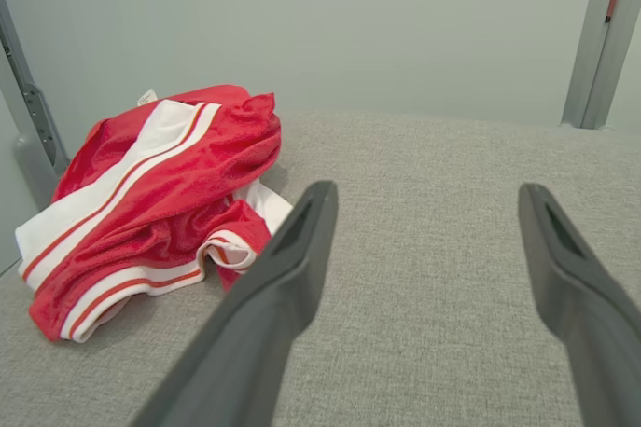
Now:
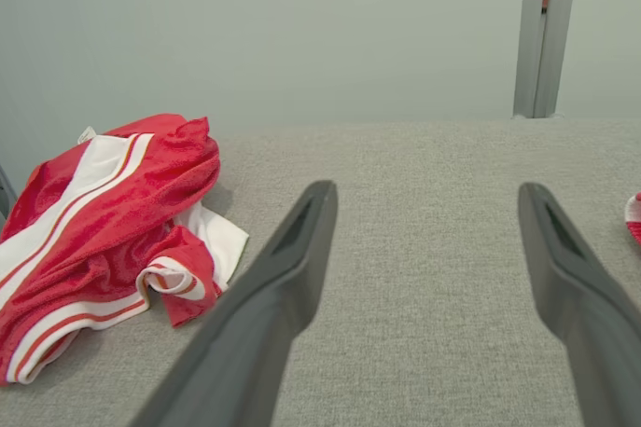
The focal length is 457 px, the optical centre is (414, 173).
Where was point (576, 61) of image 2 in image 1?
[634, 75]
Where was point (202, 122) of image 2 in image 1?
[269, 98]
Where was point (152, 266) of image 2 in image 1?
[215, 238]
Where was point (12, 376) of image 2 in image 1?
[67, 333]
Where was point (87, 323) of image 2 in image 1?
[144, 289]
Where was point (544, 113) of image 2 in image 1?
[593, 123]
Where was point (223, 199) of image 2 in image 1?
[278, 178]
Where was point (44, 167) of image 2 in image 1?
[104, 124]
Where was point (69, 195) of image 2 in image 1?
[133, 156]
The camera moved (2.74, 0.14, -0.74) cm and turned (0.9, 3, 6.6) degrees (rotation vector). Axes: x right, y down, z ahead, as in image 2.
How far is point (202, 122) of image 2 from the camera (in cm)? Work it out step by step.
Match in image 1: (269, 98)
Lens distortion: small
With the camera's turn undone = (269, 98) rotated by (-0.9, -3, -6.6) degrees = (235, 123)
Disparity in x = 235 - 202 = 33 px
Pixels from centre = 235 - 414 = -179 px
Depth = (focal length · move right - pixels from centre · move ahead) / disparity = (457 · 2.74 - (-179) · (-0.74)) / 33 = (1252.18 - 132.46) / 33 = 1119.72 / 33 = 33.9 cm
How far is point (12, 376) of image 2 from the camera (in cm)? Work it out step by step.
Match in image 1: (67, 333)
Lens distortion: too large to triangulate
Depth ≈ 21.6 cm
